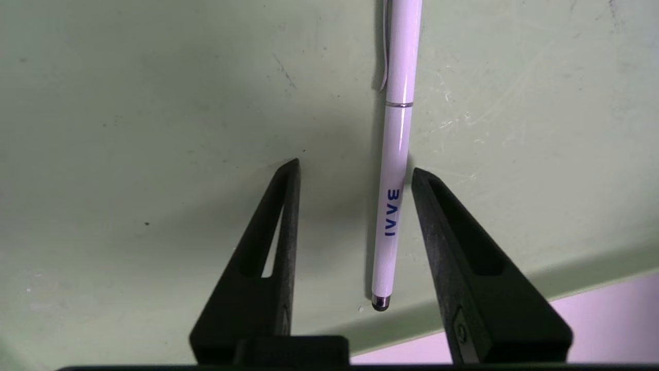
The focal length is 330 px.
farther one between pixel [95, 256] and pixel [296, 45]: pixel [95, 256]
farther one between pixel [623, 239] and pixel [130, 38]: pixel [623, 239]
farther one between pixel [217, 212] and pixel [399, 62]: pixel [217, 212]
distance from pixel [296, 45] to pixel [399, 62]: 2.8 cm
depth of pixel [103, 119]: 9.3 cm
